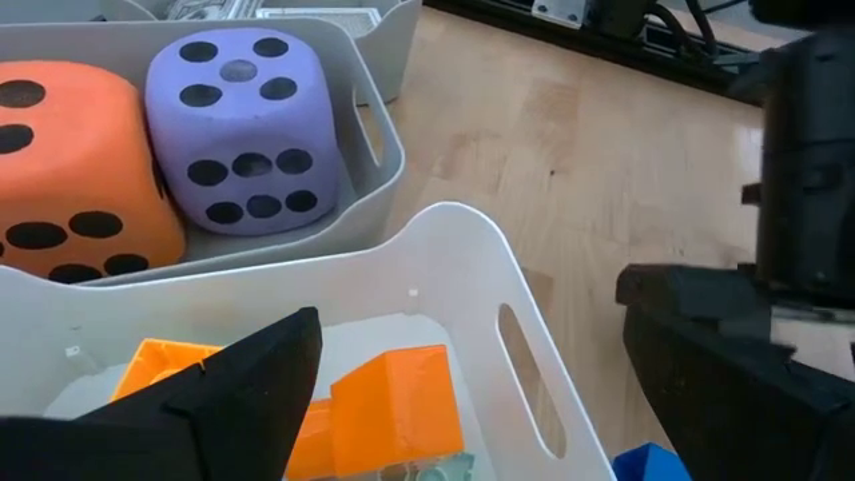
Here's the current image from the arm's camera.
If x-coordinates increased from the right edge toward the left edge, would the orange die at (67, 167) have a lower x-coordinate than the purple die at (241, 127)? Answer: no
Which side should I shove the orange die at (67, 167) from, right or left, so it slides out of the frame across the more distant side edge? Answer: left
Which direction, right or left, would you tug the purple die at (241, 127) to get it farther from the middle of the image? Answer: left
